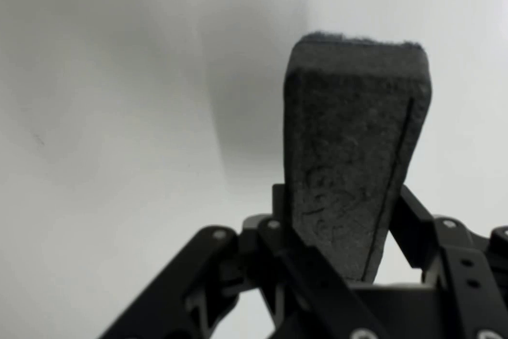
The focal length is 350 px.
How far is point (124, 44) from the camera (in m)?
0.25
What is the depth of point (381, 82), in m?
0.12
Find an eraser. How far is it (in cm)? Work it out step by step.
Position in the image: (355, 137)
Edges: (283, 151), (408, 165)
Size in the image = √((408 − 283)² + (165 − 151)²) = 126 px
True size ≈ 4.8 cm
Depth = focal length × true size ÷ size in the image = 350 × 4.8 ÷ 126 = 13.3 cm
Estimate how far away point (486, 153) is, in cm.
26.1
